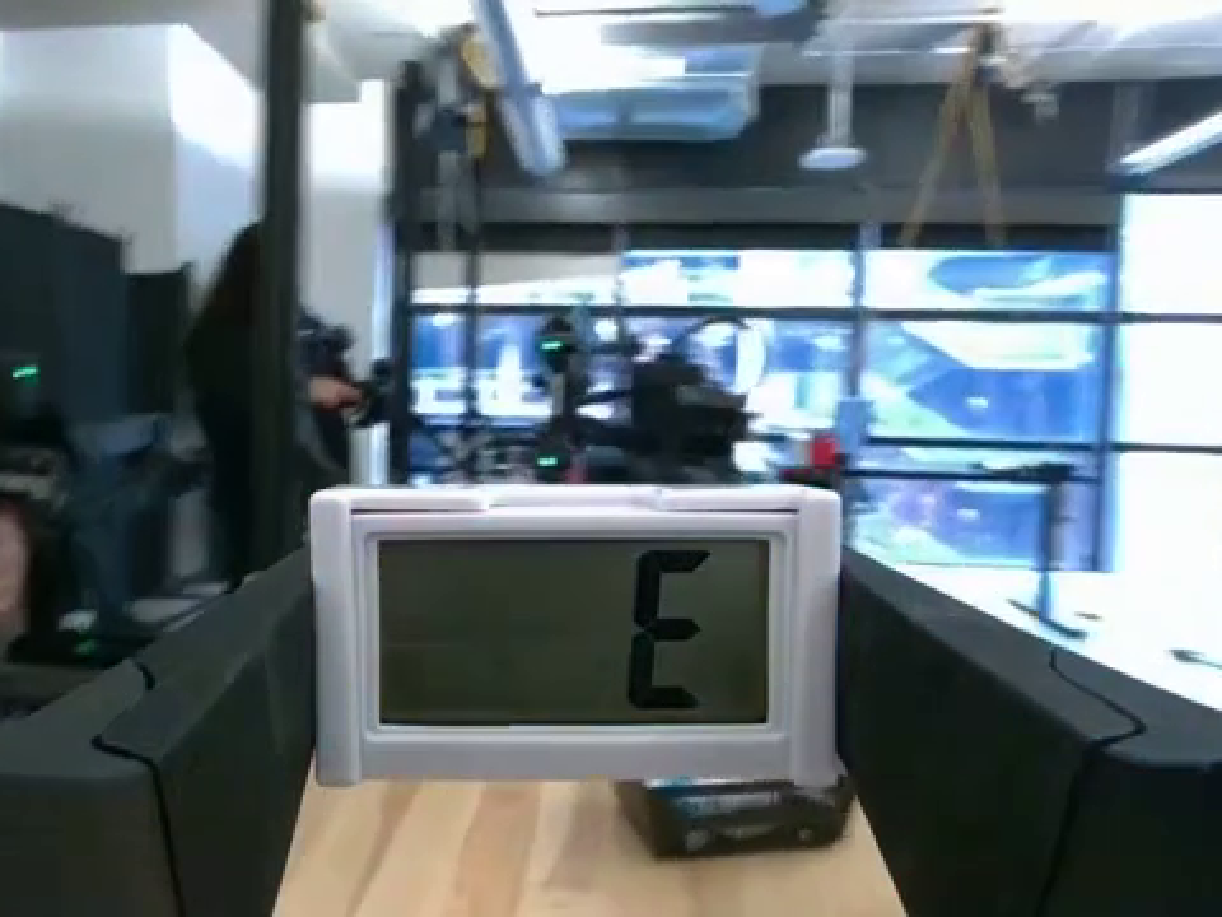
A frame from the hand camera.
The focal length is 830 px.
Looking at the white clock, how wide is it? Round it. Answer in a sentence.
Width-wise, the white clock comes in at 3 centimetres.

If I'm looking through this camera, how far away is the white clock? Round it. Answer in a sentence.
Relative to the camera, the white clock sits at a depth of 9 centimetres.

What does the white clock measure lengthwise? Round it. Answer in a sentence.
Physically, the white clock is about 6 centimetres in length.

